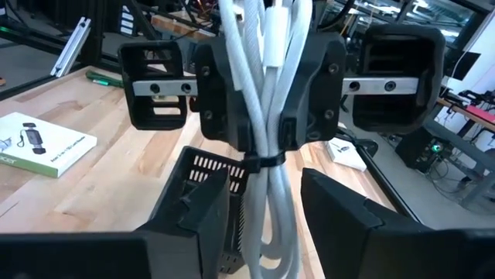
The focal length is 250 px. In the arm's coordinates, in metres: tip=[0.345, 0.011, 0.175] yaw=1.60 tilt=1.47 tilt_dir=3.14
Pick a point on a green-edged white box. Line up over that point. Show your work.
Green-edged white box: at (42, 146)
Going straight down, the gripper lands at: (270, 179)
Error right in the picture ≈ -0.235 m
Error up in the picture ≈ 0.186 m
Picture right, in the arm's axes = (cos(yaw), sin(yaw)) = (cos(1.60), sin(1.60)) = (-0.029, 1.000)
Picture up, in the arm's axes = (-sin(yaw), cos(yaw)) = (-1.000, -0.029)
Move = error right × picture right + error up × picture up = -0.235 × (-0.029, 1.000) + 0.186 × (-1.000, -0.029) = (-0.179, -0.240) m
Goal = tip + move = (0.345, 0.011) + (-0.179, -0.240) = (0.166, -0.229) m
Distance to move = √((-0.179)² + (-0.240)²) = 0.299 m
Lined up before the move (within 0.02 m)? 0.299 ≥ 0.02, so no
